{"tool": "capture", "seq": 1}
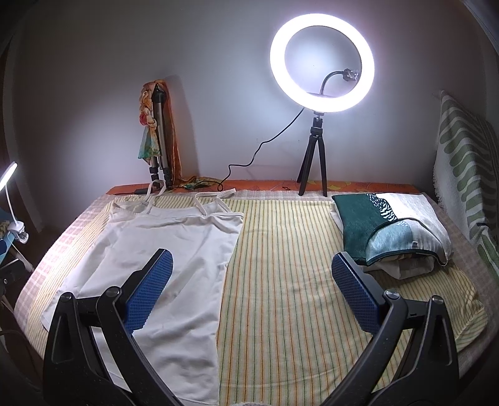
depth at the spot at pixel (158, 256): 96 mm.
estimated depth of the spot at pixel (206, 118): 511 mm.
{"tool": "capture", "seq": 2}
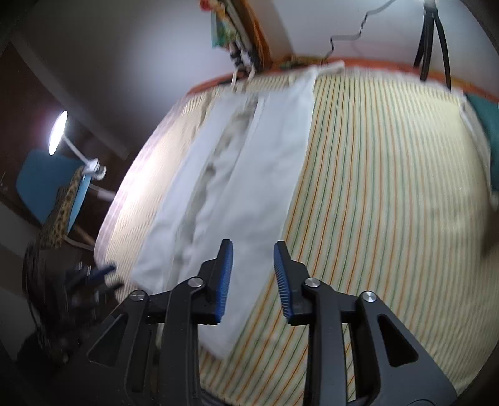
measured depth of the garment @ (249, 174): 275 mm.
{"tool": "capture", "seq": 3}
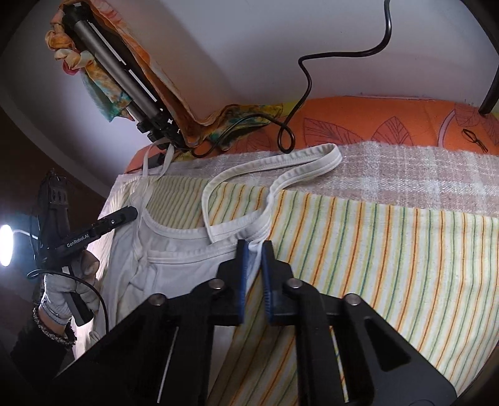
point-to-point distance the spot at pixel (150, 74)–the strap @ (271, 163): 178 mm.
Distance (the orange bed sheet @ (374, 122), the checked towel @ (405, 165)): 50 mm.
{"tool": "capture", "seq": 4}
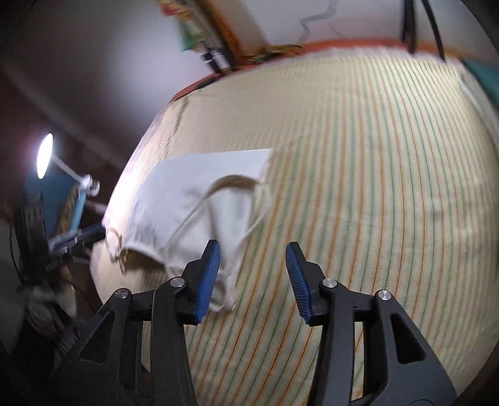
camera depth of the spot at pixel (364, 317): 64 mm.
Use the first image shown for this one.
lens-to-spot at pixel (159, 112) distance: 458 mm.
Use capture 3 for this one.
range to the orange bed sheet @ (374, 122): 126 mm.
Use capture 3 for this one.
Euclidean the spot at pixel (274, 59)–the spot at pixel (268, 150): 108 mm.
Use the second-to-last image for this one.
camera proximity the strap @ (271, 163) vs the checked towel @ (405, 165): The checked towel.
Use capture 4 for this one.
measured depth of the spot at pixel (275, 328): 138 mm.
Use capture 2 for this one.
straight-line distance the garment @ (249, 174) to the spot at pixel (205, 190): 79 mm.
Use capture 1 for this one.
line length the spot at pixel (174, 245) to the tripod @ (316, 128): 435 mm.
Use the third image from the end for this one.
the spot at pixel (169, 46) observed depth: 444 mm.
